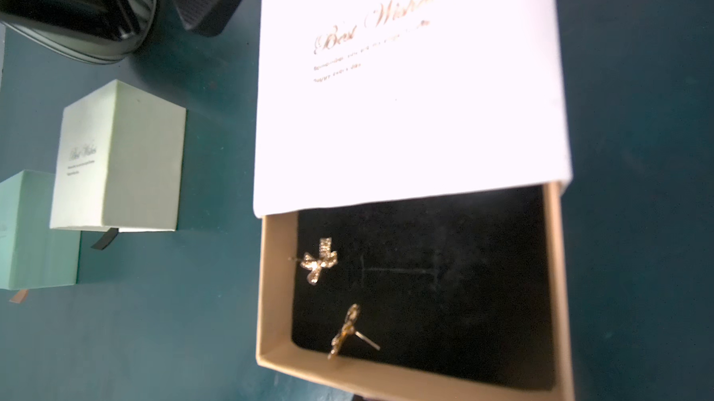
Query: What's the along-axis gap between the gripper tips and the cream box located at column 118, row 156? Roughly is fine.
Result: Roughly 4 in ahead of the tips.
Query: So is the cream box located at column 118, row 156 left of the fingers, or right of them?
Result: Going by the photo, left.
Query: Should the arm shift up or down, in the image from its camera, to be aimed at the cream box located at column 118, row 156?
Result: The answer is up.
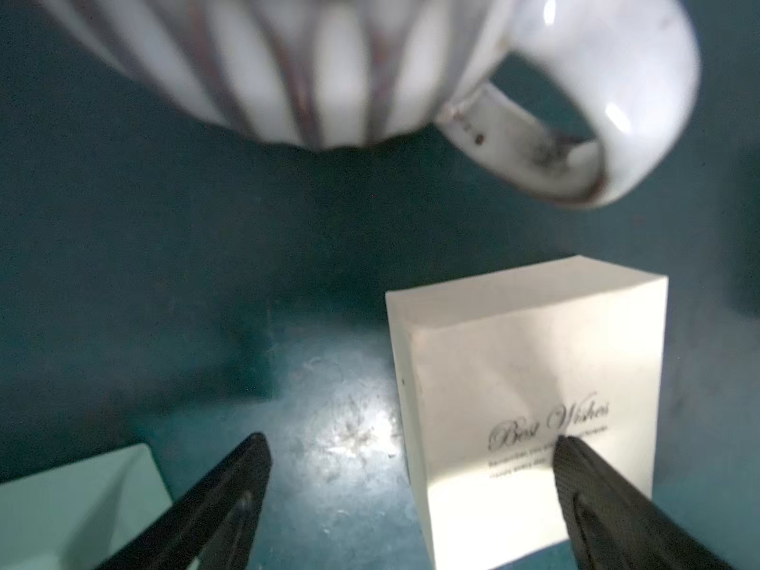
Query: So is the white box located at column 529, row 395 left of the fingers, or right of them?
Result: Going by the photo, right.
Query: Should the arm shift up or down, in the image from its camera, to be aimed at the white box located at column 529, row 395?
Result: The answer is up.
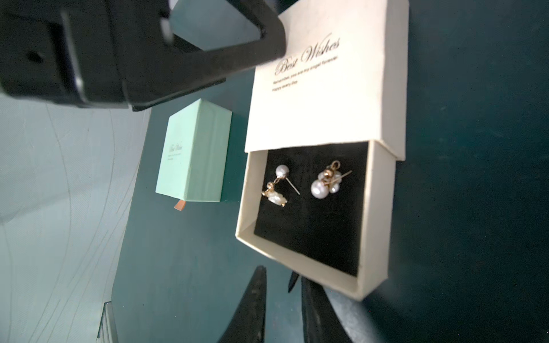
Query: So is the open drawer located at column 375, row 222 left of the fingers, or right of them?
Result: Going by the photo, right.
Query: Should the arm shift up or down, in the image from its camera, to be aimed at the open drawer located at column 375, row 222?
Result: The answer is up.
